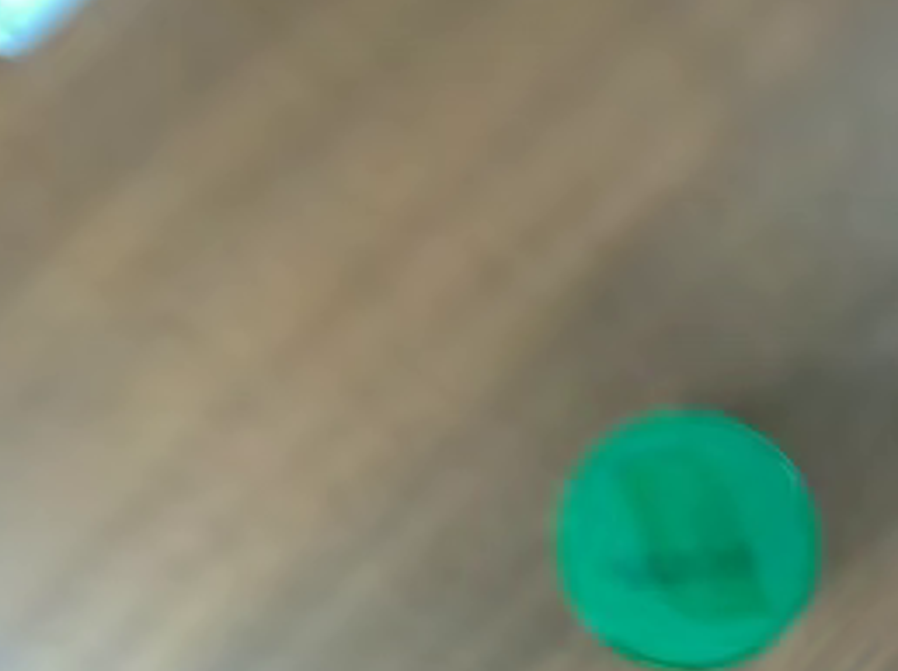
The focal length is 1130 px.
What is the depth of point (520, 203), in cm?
35.6
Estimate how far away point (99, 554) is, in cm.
35.4
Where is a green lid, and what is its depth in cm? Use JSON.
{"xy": [690, 537], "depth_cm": 24.6}
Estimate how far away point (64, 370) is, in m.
0.367
